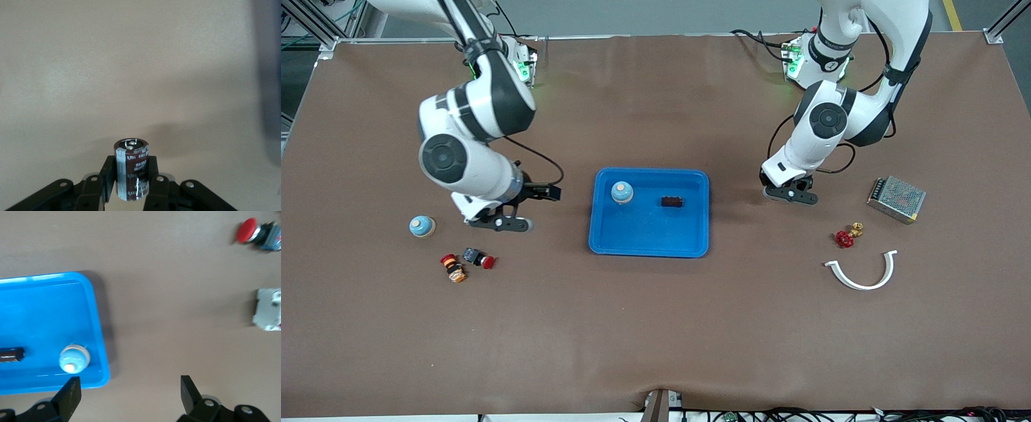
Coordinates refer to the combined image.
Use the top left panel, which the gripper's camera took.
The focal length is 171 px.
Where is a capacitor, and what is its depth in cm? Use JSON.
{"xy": [132, 174], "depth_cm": 13.7}
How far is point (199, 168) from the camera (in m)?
0.236
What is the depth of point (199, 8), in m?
0.202
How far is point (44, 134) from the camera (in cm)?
22.8
